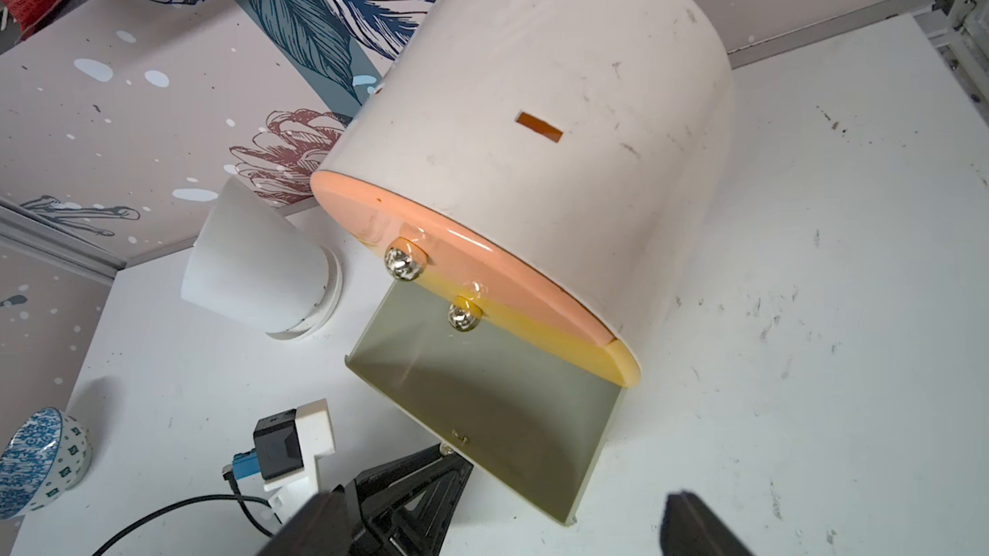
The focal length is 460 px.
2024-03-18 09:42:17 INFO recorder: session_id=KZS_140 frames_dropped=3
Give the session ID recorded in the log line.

The session ID is KZS_140.

Work out how far left or right the white barrel-shaped chest at pixel x=549, y=98 is from the claw. Report lengths in centimeters. Return JSON. Positive means right.

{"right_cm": 2.2}

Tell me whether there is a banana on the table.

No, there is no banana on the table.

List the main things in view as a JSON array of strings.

["rounded white container with an open flap", "white tapered cup-like object", "patterned bowl", "black gripper parts", "black cable", "patterned wall panels"]

what is distance of the white barrel-shaped chest at pixel x=549, y=98 to the camera
Report lengths in centimeters. Return JSON.

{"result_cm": 21.5}

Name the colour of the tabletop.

The tabletop is white.

